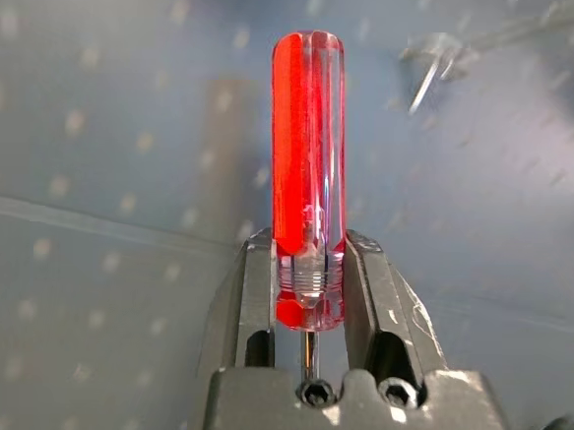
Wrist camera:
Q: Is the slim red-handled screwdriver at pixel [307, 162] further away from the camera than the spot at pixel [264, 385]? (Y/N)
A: Y.
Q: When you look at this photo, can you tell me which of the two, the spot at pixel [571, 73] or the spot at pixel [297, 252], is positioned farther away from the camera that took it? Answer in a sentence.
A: The spot at pixel [571, 73], it's more distant.
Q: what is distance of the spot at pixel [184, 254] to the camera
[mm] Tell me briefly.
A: Depth: 160mm.
